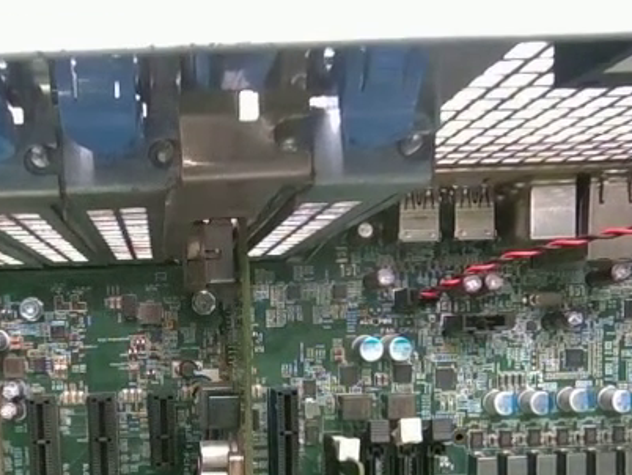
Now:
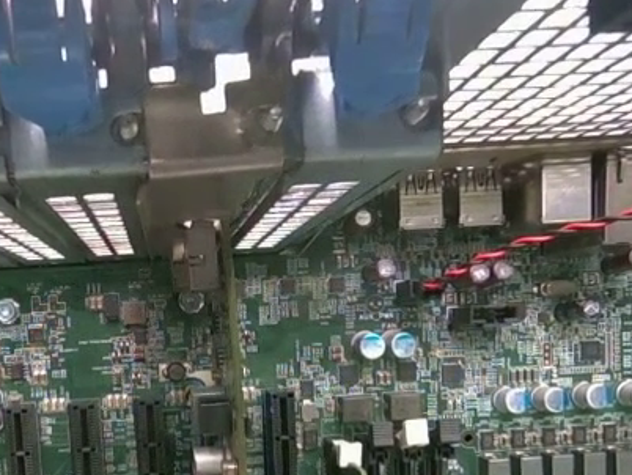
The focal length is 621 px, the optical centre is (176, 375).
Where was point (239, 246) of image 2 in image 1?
[251, 252]
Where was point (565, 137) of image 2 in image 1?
[551, 161]
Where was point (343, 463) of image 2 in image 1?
[342, 457]
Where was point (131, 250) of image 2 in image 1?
[150, 255]
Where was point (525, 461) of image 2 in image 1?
[512, 460]
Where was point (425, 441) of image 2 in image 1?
[418, 439]
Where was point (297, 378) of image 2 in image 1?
[301, 377]
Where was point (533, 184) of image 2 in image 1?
[523, 203]
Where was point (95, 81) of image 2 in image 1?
[139, 113]
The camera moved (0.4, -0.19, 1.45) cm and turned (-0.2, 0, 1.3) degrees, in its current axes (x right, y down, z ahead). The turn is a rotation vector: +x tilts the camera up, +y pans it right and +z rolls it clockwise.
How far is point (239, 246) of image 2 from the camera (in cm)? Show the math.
Match in image 1: (251, 252)
Lens distortion: small
Corrected for the turn = (251, 252) rotated by (0.2, 0, -1.3) degrees = (248, 248)
Shift in x = 248 − 239 = 9 px, too small to triangulate
Depth by eye ≈ 17.6 cm
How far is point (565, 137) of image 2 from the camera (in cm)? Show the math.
Match in image 1: (551, 161)
Lens distortion: small
Corrected for the turn = (551, 161) rotated by (0.2, 0, -1.3) degrees = (546, 150)
Shift in x = 546 − 565 = -19 px
Pixels from centre = 546 − 176 = 370 px
Depth = (focal length × move right − pixels from centre × move ahead) ÷ shift = (621 × 0.4 − 370 × 1.45) ÷ (-19) = (248.4 − 536.5) ÷ (-19) = -288.1 ÷ (-19) = 15.2 cm
